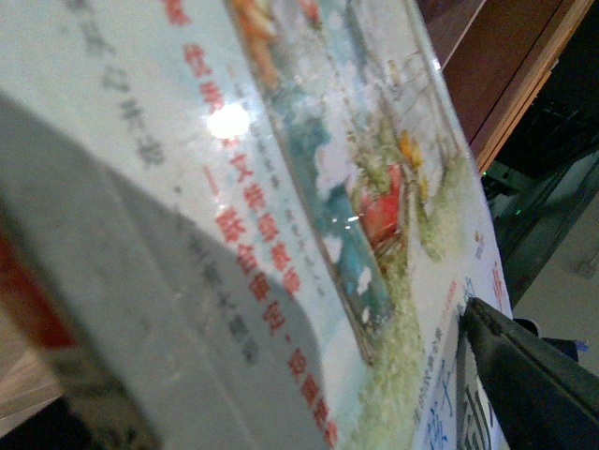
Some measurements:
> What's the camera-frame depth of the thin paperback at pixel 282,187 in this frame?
around 6.2 cm
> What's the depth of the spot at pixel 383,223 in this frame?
around 7.9 cm
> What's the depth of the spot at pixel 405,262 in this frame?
around 8.4 cm
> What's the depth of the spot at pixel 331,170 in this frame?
around 7.0 cm
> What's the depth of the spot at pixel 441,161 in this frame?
around 11.0 cm
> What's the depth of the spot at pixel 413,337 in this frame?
around 8.1 cm
